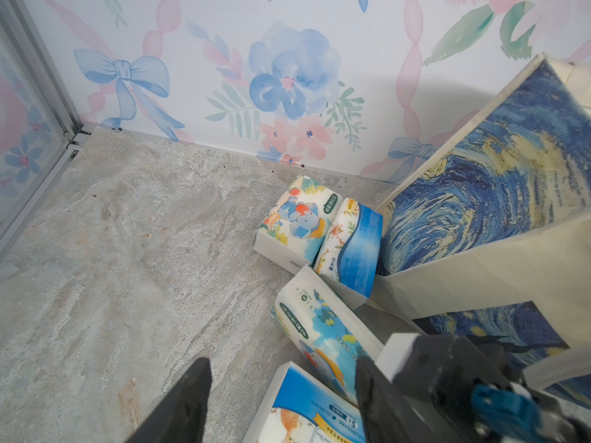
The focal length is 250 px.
In this photo, is the gripper on the left or the right side of the canvas bag @ <491, 184>?
=> left
Would the fingers be to the left of the elephant-print tissue pack @ <295, 219> in this picture? Return a boolean.
=> True
